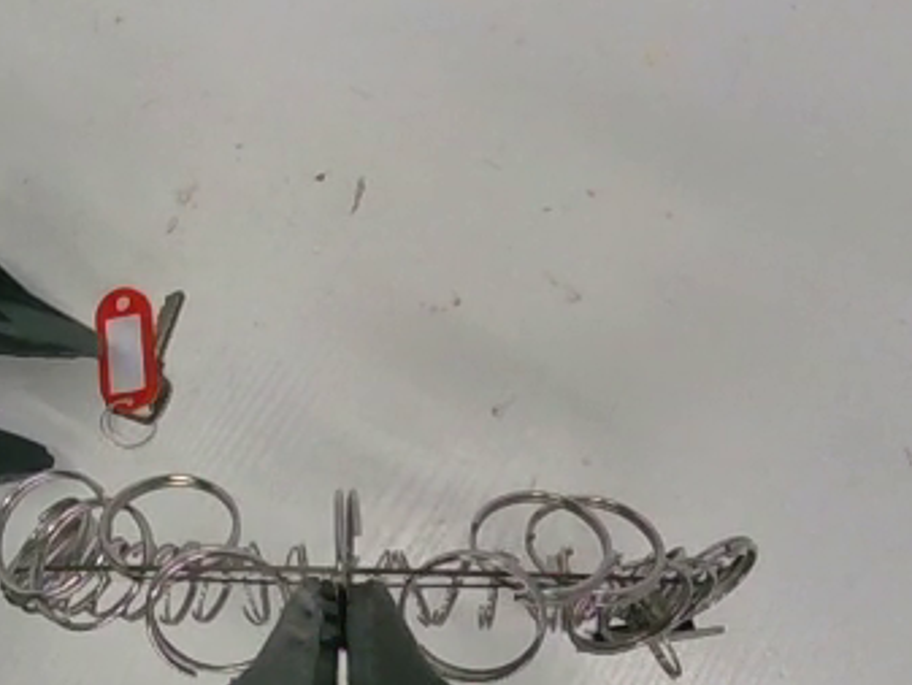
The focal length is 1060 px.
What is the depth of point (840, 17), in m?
0.378
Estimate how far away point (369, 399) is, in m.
0.387
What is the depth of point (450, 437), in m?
0.380
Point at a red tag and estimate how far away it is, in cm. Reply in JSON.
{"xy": [125, 312], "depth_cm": 40.5}
